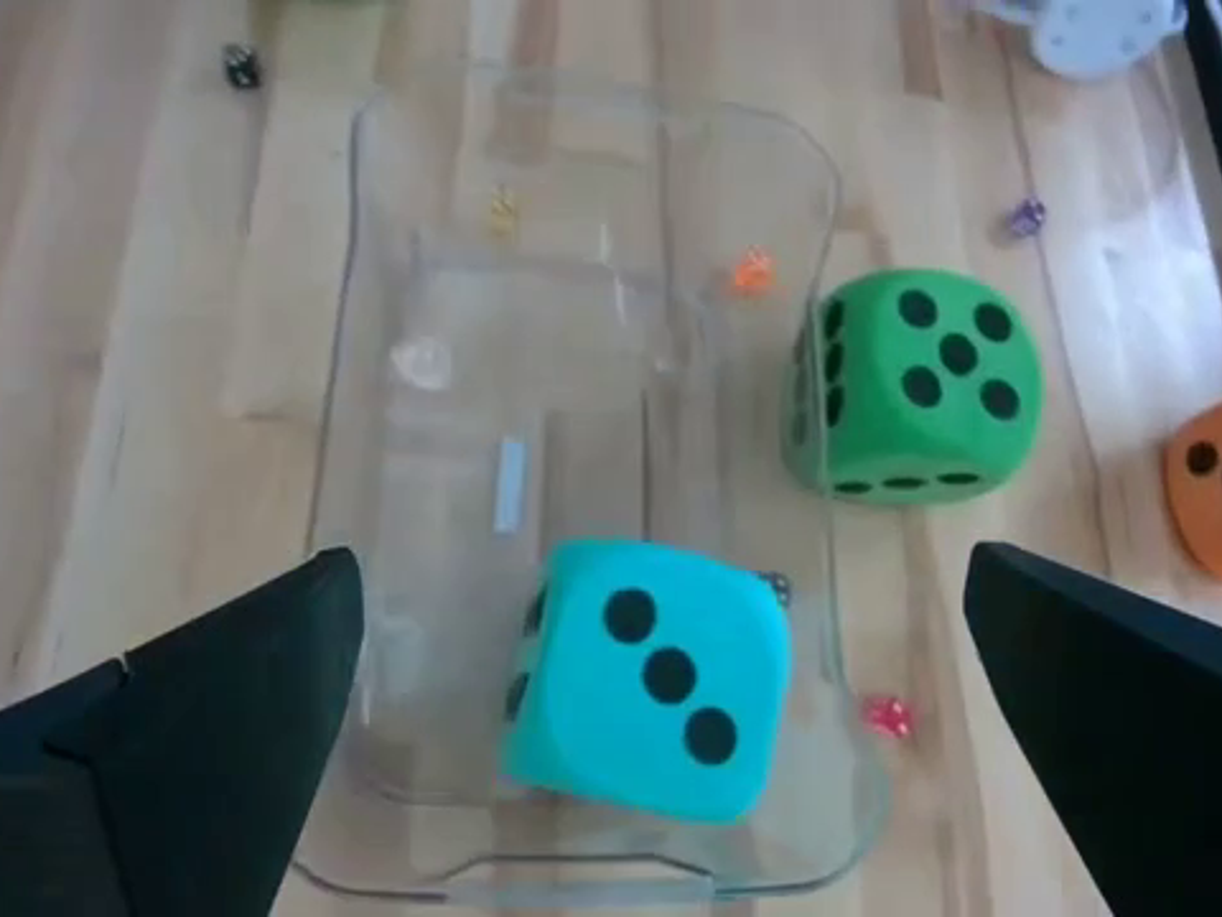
After the wrist spins the camera 180 degrees about its viewing axis, where does the green die near (915, 378) appear, left or right?
[A] left [B] right
A

If this photo were mirrored by mistake, on which side of the small black die near (243, 67) would the green die near (915, 378) appear, right or left?
[A] right [B] left
B

Lowering the maximum range of a depth filter until one of the teal die near (650, 686) or the small black die near (243, 67) is dropped, which goes first?
[A] the small black die [B] the teal die
A

Suppose the tiny purple die near (1029, 212) and the small black die near (243, 67) switched positions. On which side of the tiny purple die near (1029, 212) would the small black die near (243, 67) then be, left or right?
[A] left [B] right
B

Suppose someone exchanges the positions of the teal die near (650, 686) and the tiny purple die near (1029, 212); where would the teal die near (650, 686) sit relative to the tiny purple die near (1029, 212) in the photo, right or left?
[A] right [B] left
A

If you rotated this photo by 180 degrees, would the green die near (915, 378) be the higher of the two, compared with the small black die near (243, 67)?
[A] yes [B] no
A

